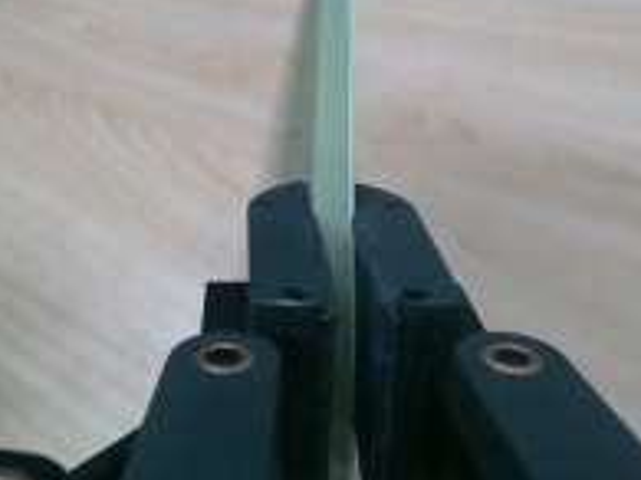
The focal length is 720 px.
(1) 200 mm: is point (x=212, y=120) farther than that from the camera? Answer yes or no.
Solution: Yes.
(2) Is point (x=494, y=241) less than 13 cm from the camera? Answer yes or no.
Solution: No.
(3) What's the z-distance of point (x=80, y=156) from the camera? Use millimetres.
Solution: Its depth is about 343 mm.
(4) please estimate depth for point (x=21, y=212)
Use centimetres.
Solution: Roughly 32.7 cm from the viewpoint.
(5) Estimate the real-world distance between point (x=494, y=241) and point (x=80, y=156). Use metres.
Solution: About 0.202 m, straight-line.
